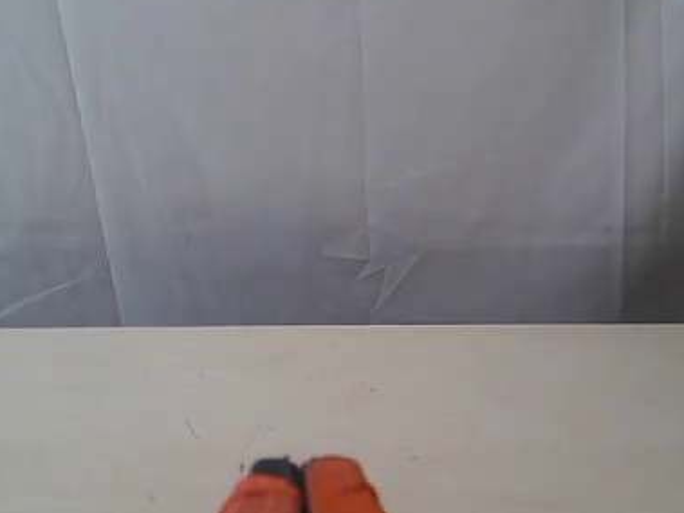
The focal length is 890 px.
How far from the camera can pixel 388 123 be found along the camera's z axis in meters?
0.75

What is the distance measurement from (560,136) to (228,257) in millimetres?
310

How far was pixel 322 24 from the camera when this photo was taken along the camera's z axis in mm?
713

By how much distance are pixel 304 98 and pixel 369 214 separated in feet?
0.39

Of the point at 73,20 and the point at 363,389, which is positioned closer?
the point at 363,389

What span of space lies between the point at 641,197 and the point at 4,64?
0.55 metres

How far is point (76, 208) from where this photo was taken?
2.653 feet

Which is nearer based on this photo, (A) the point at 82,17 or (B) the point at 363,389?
(B) the point at 363,389

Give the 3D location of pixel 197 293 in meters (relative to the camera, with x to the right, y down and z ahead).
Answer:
(-0.137, 0.035, 0.840)

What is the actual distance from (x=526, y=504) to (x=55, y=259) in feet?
1.69

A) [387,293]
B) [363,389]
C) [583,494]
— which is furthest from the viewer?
[387,293]

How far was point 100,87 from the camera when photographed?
29.63 inches

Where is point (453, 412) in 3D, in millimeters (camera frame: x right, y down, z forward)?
(76, 106, 603)

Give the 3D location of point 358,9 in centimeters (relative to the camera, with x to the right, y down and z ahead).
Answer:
(1.2, -19.2, 70.5)

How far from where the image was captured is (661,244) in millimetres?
780

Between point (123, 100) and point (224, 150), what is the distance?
9.5 centimetres

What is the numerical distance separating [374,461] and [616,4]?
1.284 feet

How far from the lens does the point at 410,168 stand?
76.4 cm

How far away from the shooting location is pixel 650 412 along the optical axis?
59.9 cm

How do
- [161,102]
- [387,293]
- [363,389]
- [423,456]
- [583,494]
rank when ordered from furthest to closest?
[387,293], [161,102], [363,389], [423,456], [583,494]

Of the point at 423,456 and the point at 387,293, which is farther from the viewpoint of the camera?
the point at 387,293

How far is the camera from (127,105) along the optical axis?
75.9 centimetres

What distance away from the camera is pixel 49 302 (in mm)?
860
